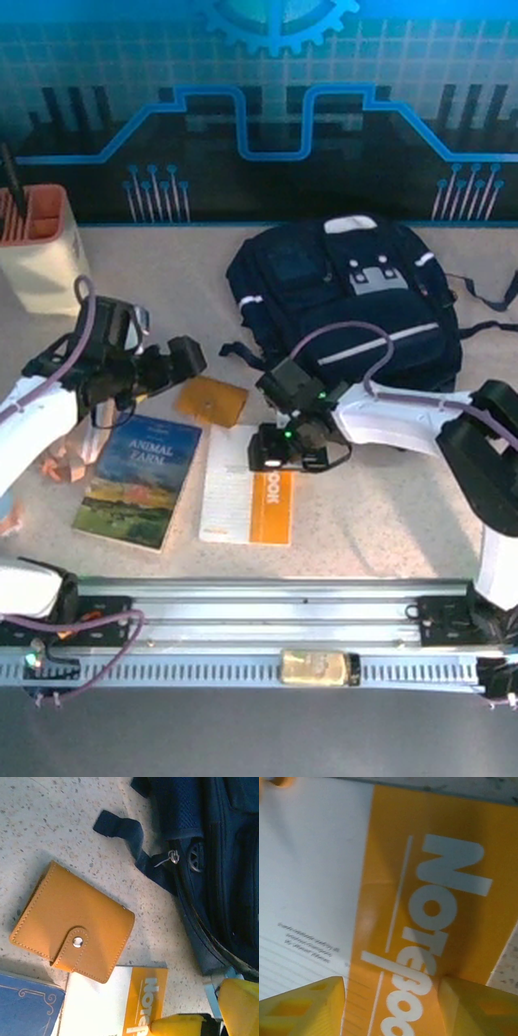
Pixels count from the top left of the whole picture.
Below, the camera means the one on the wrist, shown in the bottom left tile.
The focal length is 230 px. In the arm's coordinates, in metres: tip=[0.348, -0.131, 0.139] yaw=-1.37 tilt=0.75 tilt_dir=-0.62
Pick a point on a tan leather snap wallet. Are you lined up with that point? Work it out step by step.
Tan leather snap wallet: at (72, 921)
Going straight down, the gripper lands at: (31, 950)
Offset right in the image ≈ 0.035 m
Offset up in the image ≈ 0.022 m
Image right, in the arm's axes = (cos(yaw), sin(yaw)) = (cos(-1.37), sin(-1.37)) = (0.199, -0.980)
Image up, in the arm's axes = (-sin(yaw), cos(yaw)) = (0.980, 0.199)
Move = offset right * image right + offset up * image up = 0.035 * (0.199, -0.980) + 0.022 * (0.980, 0.199) = (0.029, -0.030) m
Target = tip + move = (0.348, -0.131) + (0.029, -0.030) = (0.377, -0.161) m
Length of the move = sqrt(0.029^2 + (-0.030)^2) = 0.042 m
Lined up (within 0.02 m)? 0.042 >= 0.02, so no
